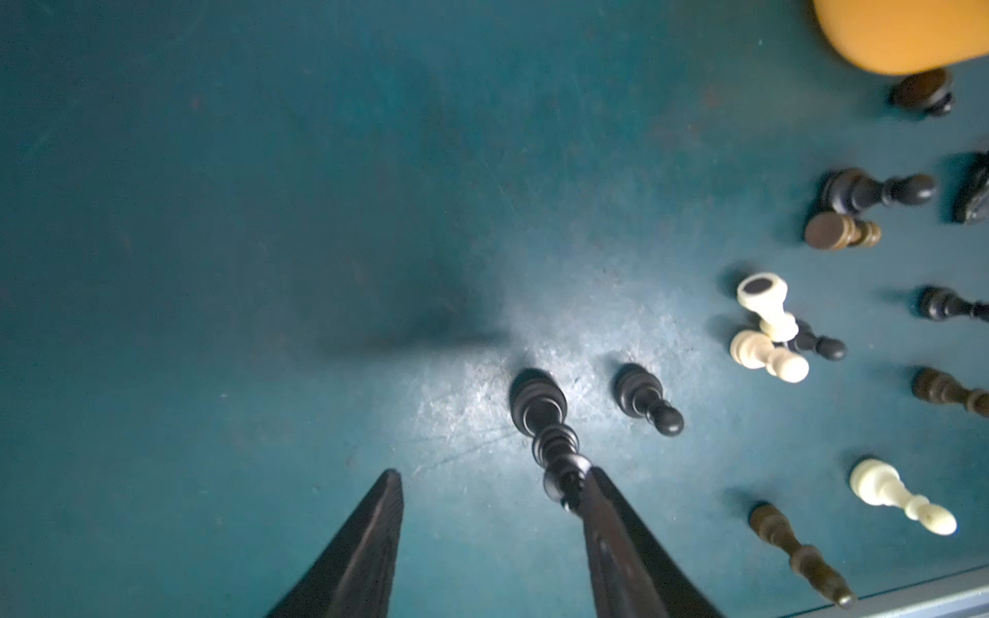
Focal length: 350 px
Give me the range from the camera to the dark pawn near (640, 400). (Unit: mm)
150 millimeters

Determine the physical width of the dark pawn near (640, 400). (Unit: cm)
1.7 centimeters

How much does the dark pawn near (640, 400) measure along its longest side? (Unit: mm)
33 millimeters

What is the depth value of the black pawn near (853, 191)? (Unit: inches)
5.7 inches

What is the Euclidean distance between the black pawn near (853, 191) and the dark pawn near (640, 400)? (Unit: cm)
12.0 centimeters

